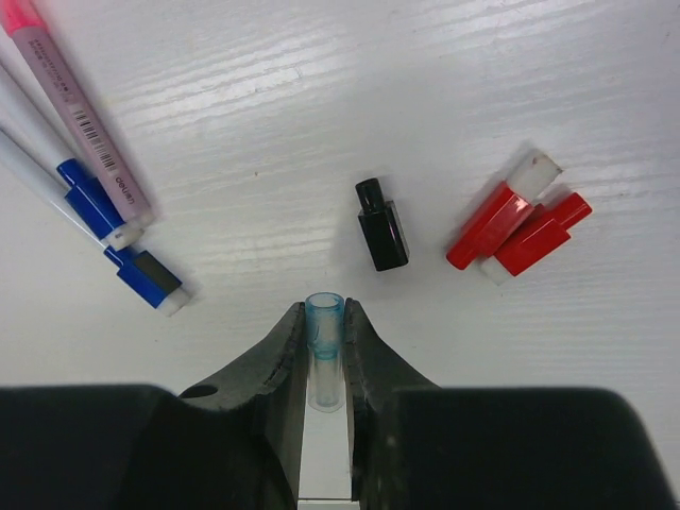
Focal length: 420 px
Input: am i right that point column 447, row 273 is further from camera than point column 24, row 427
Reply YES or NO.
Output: YES
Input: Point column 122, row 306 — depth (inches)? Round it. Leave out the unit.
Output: 8
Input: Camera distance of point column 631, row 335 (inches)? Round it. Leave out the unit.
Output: 6
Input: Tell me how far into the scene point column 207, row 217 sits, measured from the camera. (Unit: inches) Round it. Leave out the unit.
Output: 7
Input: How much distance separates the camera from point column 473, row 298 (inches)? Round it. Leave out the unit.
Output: 7
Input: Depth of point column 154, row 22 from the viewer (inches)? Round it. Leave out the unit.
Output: 6
